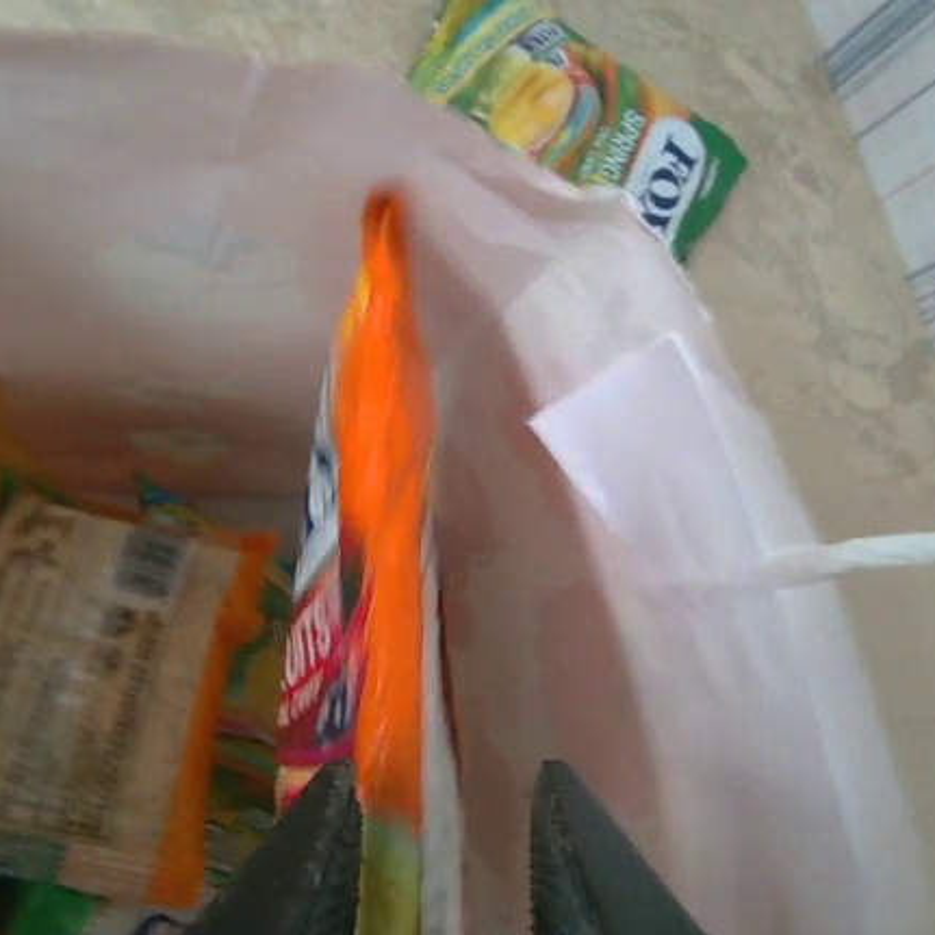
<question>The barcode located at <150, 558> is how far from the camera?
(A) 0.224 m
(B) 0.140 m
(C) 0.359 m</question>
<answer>(A)</answer>
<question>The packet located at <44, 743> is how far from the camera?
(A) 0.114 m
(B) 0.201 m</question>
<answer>(B)</answer>
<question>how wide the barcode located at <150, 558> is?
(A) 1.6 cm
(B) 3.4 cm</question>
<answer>(A)</answer>
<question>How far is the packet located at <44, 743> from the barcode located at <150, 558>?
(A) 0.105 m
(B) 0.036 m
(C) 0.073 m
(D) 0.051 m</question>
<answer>(D)</answer>
